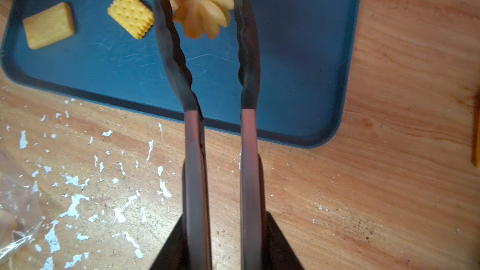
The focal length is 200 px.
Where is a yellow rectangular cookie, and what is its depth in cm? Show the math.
Position in the image: (134, 16)
Endpoints: (121, 26), (142, 3)
Span in the image = sqrt((142 - 121)^2 + (26 - 3)^2) = 31 px
True span: about 3.3 cm
Depth = focal length * true span / span in the image = 200 * 3.3 / 31 = 21.3 cm
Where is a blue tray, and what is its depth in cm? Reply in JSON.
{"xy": [105, 67], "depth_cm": 22.4}
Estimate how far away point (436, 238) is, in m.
0.192
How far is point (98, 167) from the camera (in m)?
0.220
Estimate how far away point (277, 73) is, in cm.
21.2
